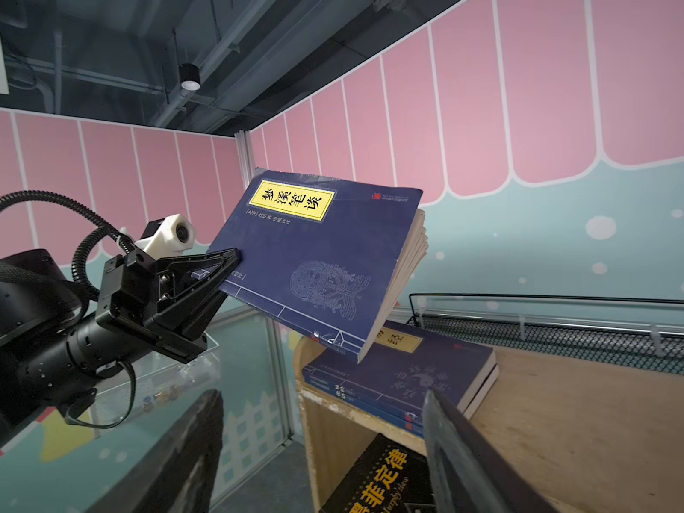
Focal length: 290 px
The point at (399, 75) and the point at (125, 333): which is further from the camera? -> the point at (399, 75)
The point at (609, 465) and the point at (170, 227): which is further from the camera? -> the point at (170, 227)
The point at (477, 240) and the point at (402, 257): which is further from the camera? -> the point at (477, 240)
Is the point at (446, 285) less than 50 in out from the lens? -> yes
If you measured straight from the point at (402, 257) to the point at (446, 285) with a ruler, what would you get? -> 15.7 in
